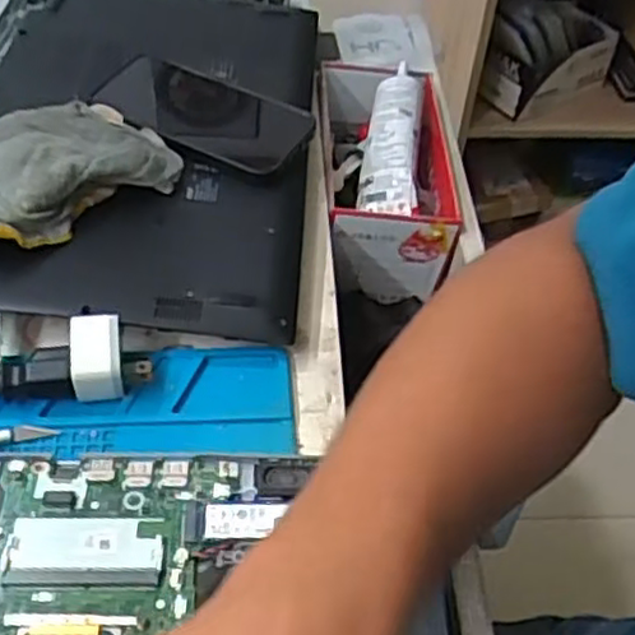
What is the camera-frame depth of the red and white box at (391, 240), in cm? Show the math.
Edges: (378, 68), (400, 301)
True size across the line of sight ≈ 18.0 cm
Size in pixels = √((400 - 378)² + (301 - 68)²) = 234 px
Focal length ≈ 840 px
Depth = focal length · true size / size in pixels = 840 · 18.0 / 234 = 64.6 cm
